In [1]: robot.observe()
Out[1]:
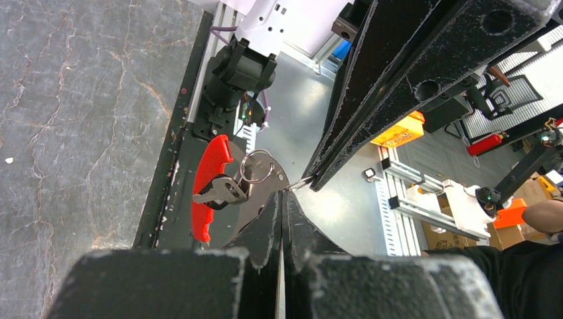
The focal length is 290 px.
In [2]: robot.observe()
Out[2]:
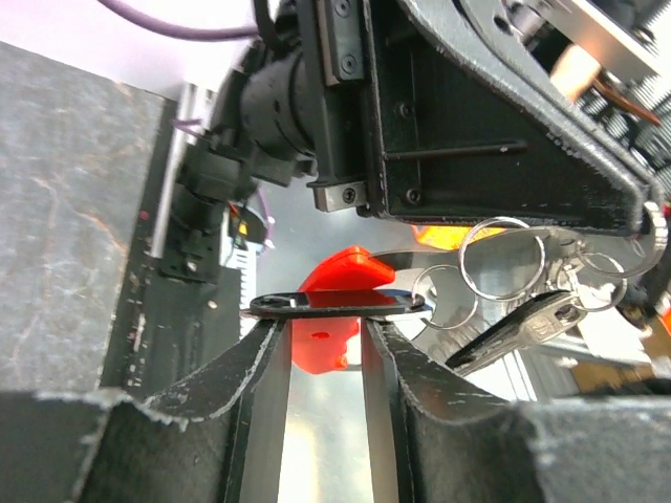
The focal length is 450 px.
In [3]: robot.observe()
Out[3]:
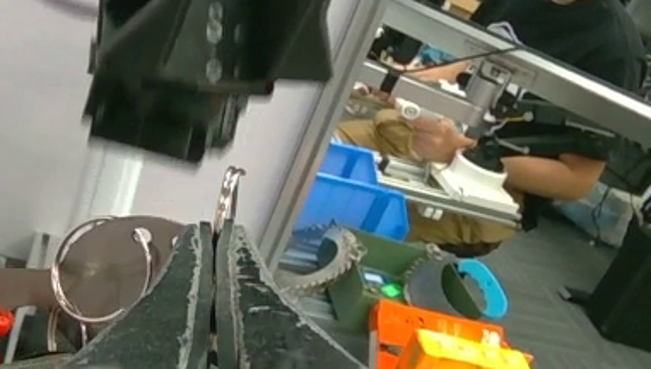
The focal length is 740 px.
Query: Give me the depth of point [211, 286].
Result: Measured from the camera, point [211, 286] is 10.9 cm away.
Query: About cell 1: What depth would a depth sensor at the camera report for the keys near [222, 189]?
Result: The camera is separated from the keys near [222, 189] by 19.4 cm.
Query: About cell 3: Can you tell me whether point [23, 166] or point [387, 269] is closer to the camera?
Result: Between point [23, 166] and point [387, 269], the lens is nearest to point [23, 166].
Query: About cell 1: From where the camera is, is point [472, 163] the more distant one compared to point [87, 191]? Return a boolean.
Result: True
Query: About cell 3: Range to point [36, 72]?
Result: Point [36, 72] sits 79.6 cm from the camera.
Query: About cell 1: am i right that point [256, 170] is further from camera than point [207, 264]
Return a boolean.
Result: True
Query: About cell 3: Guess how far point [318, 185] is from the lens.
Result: Point [318, 185] sits 111.0 cm from the camera.
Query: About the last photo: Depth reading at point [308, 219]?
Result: Judging by eye, point [308, 219] is 111.2 cm from the camera.
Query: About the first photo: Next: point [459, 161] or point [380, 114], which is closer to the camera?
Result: Of point [459, 161] and point [380, 114], nearest the camera position is point [380, 114].
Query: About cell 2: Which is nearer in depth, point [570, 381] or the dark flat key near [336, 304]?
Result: Between point [570, 381] and the dark flat key near [336, 304], the one closer to the camera is the dark flat key near [336, 304].
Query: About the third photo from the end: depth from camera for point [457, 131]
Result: Measured from the camera, point [457, 131] is 368.0 cm away.
